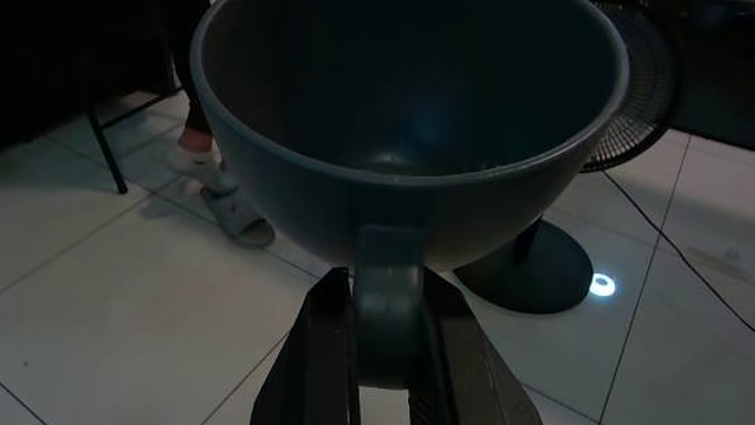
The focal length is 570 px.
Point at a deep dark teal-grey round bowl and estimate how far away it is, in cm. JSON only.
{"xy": [408, 92], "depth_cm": 16.3}
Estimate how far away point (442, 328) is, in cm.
8.2
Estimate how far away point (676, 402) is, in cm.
94.8
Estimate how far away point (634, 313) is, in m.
1.104
